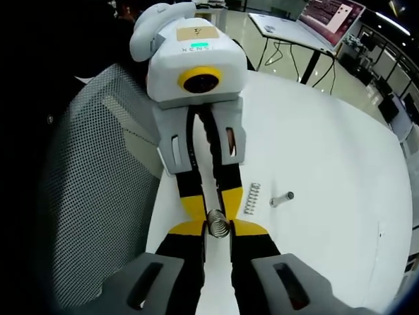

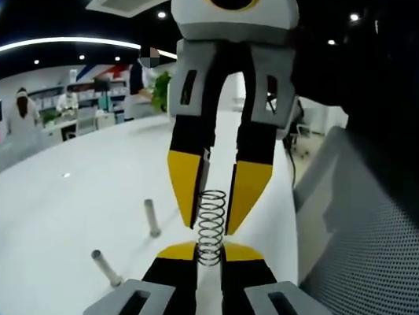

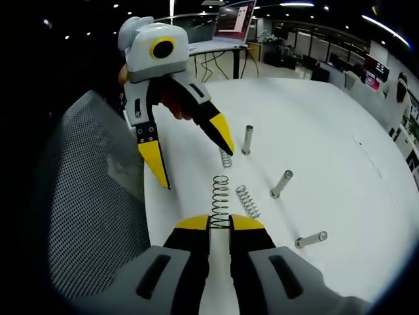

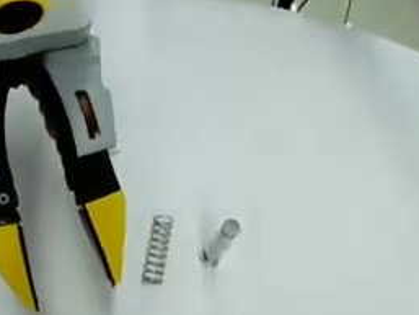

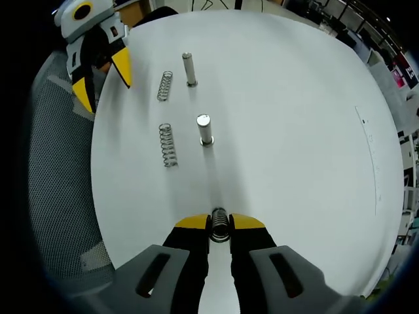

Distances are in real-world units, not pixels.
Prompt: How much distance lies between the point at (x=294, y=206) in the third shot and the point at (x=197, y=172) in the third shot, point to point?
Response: Straight line: 16.5 centimeters.

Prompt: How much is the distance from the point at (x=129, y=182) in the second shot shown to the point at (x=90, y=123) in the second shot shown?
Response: About 292.7 centimeters apart.

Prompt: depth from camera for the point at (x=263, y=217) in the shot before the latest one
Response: About 28.6 centimeters from the camera.

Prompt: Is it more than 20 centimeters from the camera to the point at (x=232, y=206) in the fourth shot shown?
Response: yes

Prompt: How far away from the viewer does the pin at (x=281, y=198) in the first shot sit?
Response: I'd say 18.7 centimeters.

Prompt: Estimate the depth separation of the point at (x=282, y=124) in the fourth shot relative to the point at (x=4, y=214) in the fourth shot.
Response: 21.7 centimeters farther.

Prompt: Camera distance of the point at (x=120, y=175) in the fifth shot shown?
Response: Roughly 15.4 centimeters from the viewpoint.

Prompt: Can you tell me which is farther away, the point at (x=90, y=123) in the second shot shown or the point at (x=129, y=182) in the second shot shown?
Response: The more distant is the point at (x=90, y=123) in the second shot shown.

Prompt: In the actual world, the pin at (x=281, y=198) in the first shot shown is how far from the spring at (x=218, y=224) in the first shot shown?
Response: Just about 11.7 centimeters.

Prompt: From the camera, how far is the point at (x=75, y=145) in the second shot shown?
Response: 67.4 centimeters.

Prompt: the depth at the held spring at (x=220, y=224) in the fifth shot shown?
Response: Roughly 10.9 centimeters.

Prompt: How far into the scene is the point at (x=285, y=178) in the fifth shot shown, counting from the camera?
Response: Somewhere near 15.4 centimeters.

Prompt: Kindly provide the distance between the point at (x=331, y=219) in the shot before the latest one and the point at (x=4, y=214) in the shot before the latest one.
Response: Just about 26.7 centimeters.

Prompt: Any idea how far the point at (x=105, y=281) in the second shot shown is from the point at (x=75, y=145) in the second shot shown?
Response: Around 83.0 centimeters.

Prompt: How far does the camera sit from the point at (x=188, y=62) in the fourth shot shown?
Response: 37.8 centimeters.

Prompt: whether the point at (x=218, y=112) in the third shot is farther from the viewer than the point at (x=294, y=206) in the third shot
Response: no

